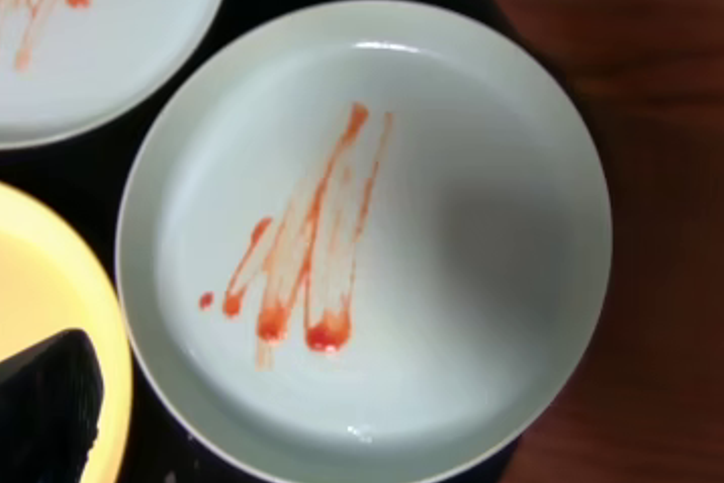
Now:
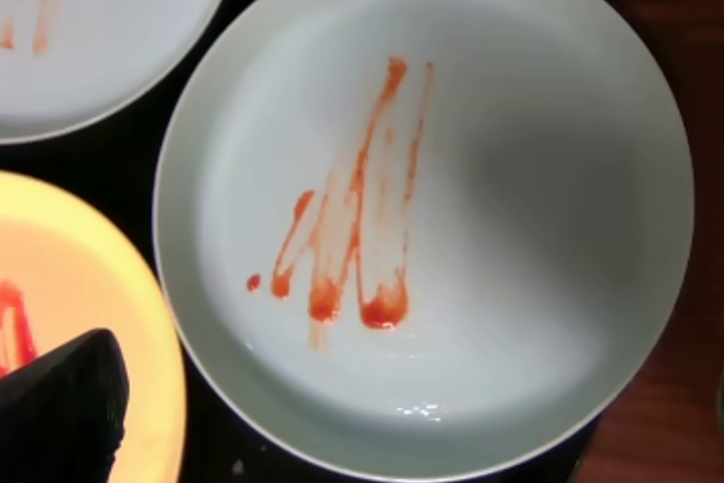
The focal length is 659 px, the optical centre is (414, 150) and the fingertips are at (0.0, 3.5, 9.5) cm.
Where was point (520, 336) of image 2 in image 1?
[449, 367]
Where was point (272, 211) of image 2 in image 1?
[230, 233]
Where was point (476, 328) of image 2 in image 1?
[410, 356]
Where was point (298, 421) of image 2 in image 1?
[238, 433]
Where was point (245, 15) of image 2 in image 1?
[226, 51]
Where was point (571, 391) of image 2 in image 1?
[489, 420]
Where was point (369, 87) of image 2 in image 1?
[332, 128]
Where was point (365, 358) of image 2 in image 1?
[305, 378]
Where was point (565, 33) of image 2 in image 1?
[511, 98]
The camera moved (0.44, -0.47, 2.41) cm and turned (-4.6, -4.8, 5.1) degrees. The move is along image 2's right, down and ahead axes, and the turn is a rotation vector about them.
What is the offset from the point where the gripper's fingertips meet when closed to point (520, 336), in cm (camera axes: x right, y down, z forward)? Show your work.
Match in image 1: (449, 367)
Lens distortion: small
Without the rotation = (449, 367) rotated by (4.6, 4.8, -5.1) degrees = (520, 305)
Shift in y = 305 - 336 = -31 px
Pixels from centre = 305 - 150 = 155 px
Depth = (focal length * move down - pixels from centre * move ahead) / shift = (659 * (-0.47) - 155 * 2.41) / (-31) = (-309.73 - 373.55) / (-31) = -683.28 / (-31) = 22.0 cm
Right of the camera = (x - centre x) * depth / focal length = (520 - 414) * 22.0 / 659 = 3.5 cm
Down from the camera = (y - centre y) * depth / focal length = (336 - 150) * 22.0 / 659 = 6.2 cm
From the fingertips = (right, down, depth) - fingertips = (3.5, 6.2, 22.0) - (0.0, 3.5, 9.5) = (3.5, 2.7, 12.5) cm
Between the fingers? no
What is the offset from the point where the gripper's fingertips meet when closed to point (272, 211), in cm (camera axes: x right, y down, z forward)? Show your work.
Match in image 1: (230, 233)
Lens distortion: small
Without the rotation = (230, 233) rotated by (4.6, 4.8, -5.1) degrees = (295, 192)
Shift in x = 295 - 272 = 23 px
Pixels from centre = 295 - 414 = -119 px
Depth = (focal length * move right - pixels from centre * move ahead) / shift = (659 * 0.44 - (-119) * 2.41) / 23 = (289.96 - (-286.79)) / 23 = 576.75 / 23 = 25.1 cm
Right of the camera = (x - centre x) * depth / focal length = (272 - 414) * 25.1 / 659 = -5.4 cm
Down from the camera = (y - centre y) * depth / focal length = (211 - 150) * 25.1 / 659 = 2.3 cm
From the fingertips = (right, down, depth) - fingertips = (-5.4, 2.3, 25.1) - (0.0, 3.5, 9.5) = (-5.4, -1.2, 15.6) cm
Between the fingers? no
